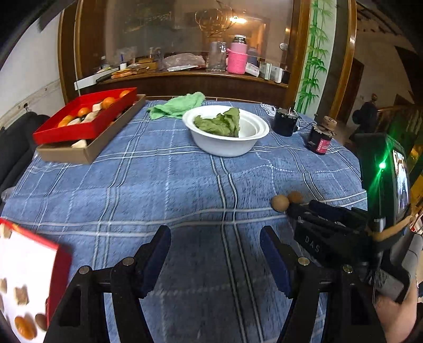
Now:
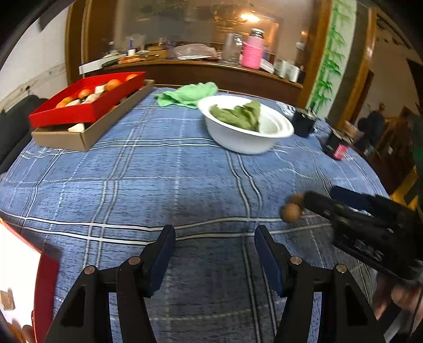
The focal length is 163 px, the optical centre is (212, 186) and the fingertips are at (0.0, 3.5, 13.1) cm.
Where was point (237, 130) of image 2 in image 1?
[215, 138]
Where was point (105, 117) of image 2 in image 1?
[104, 133]
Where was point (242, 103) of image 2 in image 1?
[223, 111]
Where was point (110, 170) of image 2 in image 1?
[111, 179]
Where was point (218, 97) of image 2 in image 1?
[202, 107]
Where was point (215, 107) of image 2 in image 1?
[198, 117]
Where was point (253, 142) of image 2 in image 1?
[233, 146]
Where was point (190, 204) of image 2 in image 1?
[178, 201]
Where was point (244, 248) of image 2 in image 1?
[223, 234]
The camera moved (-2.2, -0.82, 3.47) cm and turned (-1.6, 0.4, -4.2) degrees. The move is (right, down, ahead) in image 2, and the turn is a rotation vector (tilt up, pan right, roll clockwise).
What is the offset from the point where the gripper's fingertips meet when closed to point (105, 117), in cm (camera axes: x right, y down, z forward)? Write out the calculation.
Same point in image 1: (104, 133)
Lens distortion: too large to triangulate
Depth ≈ 22.3 cm
Right of the camera ≈ -18.9 cm
Down from the camera ≈ -12.3 cm
From the fingertips = (right, down, depth) - fingertips = (-18.9, -12.3, 22.3) - (0.0, 3.5, 13.1) = (-18.9, -15.8, 9.2) cm
Would closing now pinch that exact spot? no
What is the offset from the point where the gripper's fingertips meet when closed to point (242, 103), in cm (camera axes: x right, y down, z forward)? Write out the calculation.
Same point in image 1: (223, 111)
Lens distortion: too large to triangulate
Depth ≈ 26.7 cm
Right of the camera ≈ 5.5 cm
Down from the camera ≈ -15.4 cm
From the fingertips = (right, down, depth) - fingertips = (5.5, -15.4, 26.7) - (0.0, 3.5, 13.1) = (5.5, -18.9, 13.6) cm
Would closing now pinch that exact spot? no
